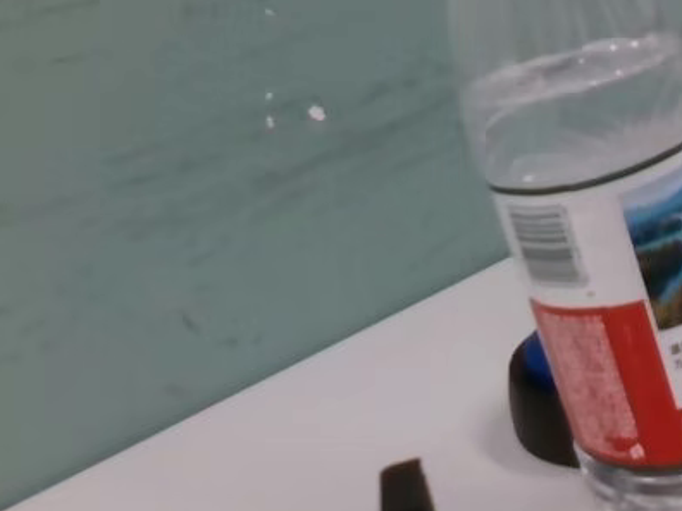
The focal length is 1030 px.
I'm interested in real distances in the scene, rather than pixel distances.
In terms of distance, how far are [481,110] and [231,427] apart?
28.8 cm

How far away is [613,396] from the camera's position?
0.972ft

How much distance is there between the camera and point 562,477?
0.38m

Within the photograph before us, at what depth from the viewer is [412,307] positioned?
59.8 cm

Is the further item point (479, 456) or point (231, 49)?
point (231, 49)

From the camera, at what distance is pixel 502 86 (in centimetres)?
27.9

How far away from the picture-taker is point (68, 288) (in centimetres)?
52.7

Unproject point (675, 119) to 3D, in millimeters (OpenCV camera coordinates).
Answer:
(89, -36, 273)

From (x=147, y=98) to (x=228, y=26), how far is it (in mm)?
56

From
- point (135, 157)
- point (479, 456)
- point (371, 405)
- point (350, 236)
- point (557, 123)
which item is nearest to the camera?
point (557, 123)

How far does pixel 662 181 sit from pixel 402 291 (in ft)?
1.09

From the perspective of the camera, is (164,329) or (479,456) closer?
(479,456)

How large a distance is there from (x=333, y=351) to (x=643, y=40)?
33.5 centimetres

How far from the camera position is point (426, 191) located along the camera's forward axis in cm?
59.3

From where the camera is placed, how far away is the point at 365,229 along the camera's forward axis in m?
0.58

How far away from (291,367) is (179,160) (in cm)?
13.0

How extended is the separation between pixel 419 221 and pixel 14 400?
237 mm

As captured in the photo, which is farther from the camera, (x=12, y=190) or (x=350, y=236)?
(x=350, y=236)

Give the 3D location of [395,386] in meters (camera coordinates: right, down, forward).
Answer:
(0.027, 0.064, 0.505)

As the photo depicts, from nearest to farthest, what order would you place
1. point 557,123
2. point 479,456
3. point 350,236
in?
point 557,123 < point 479,456 < point 350,236

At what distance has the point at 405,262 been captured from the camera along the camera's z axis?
59.5cm

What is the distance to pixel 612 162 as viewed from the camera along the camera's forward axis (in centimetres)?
27.0

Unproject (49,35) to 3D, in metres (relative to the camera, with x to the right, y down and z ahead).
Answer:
(-0.139, -0.105, 0.502)
